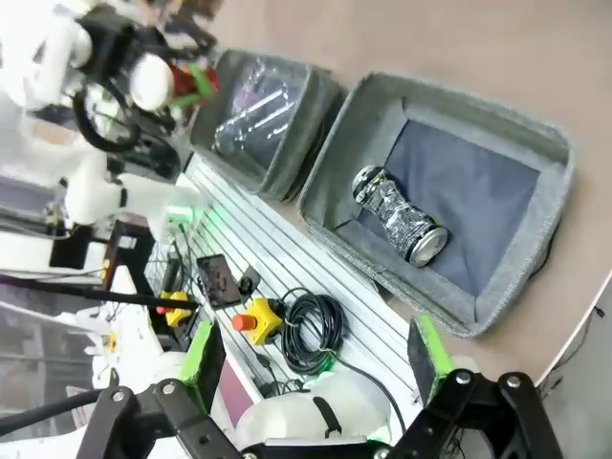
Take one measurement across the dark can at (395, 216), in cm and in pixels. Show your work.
Actual size ≈ 13.8 cm
Opposite edges: (355, 177), (436, 255)
Size in pixels = √((436 − 355)² + (255 − 177)²) = 112 px
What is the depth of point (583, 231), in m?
0.29
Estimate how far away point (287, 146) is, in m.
0.50
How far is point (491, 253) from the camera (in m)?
0.35
